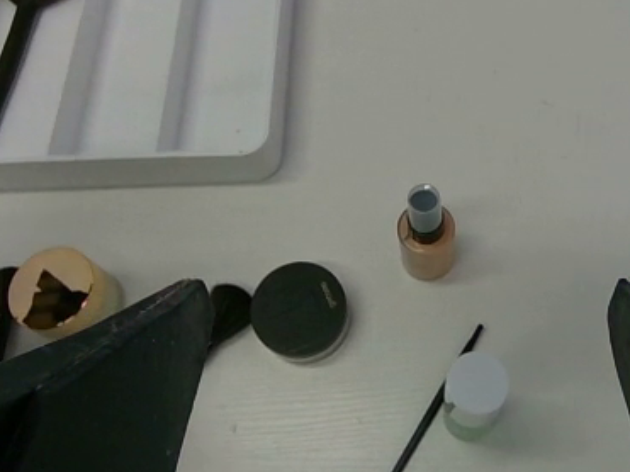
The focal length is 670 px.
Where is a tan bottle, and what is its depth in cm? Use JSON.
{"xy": [423, 228], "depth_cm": 39.2}
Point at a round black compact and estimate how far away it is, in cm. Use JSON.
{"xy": [299, 304], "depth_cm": 42.9}
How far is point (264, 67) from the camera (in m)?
0.54
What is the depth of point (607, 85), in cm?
52.0
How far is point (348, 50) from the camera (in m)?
0.54
